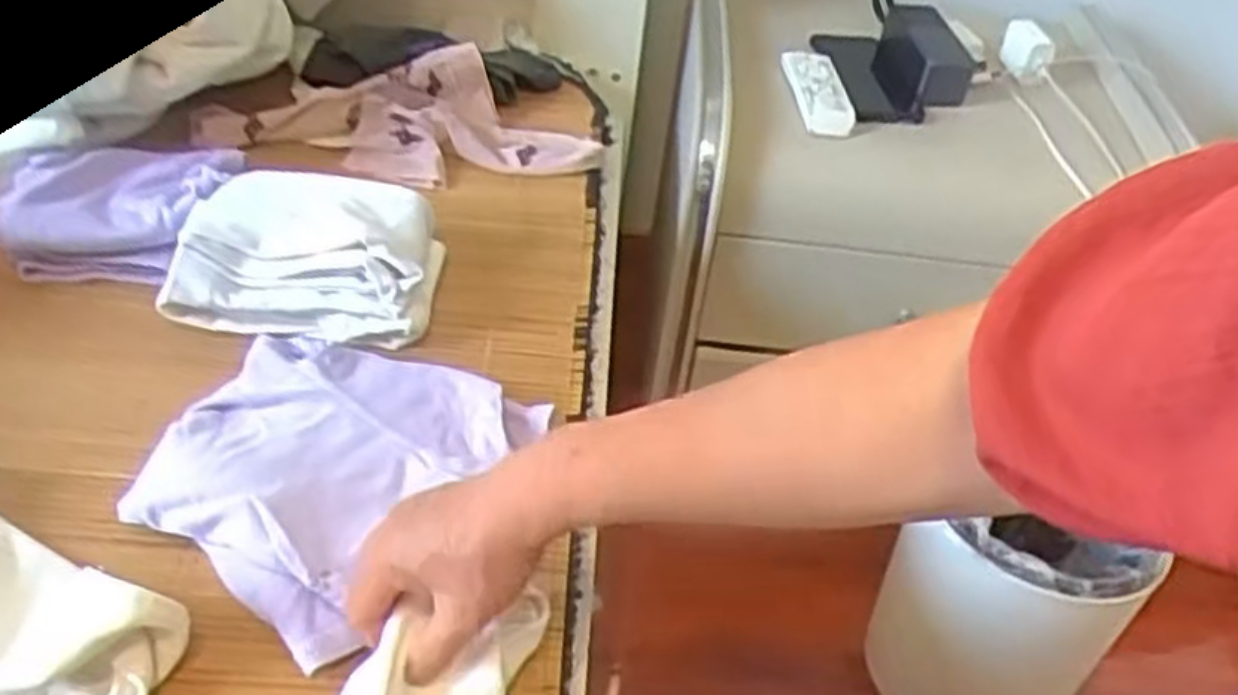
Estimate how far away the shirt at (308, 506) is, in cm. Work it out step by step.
Endpoints: (538, 405), (307, 674)
Actual size: about 22.2 cm
Size in pixels = sqrt((538 - 307)^2 + (674 - 405)^2) = 355 px
Focal length: about 1090 px
Distance from the camera = focal length * actual size / size in pixels = 1090 * 22.2 / 355 = 68.2 cm
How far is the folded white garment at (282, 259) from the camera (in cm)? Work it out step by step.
Endpoints: (176, 241), (442, 269)
Actual size: about 20.1 cm
Size in pixels = sqrt((442 - 176)^2 + (269 - 241)^2) = 267 px
Distance from the camera = focal length * actual size / size in pixels = 1090 * 20.1 / 267 = 82.1 cm
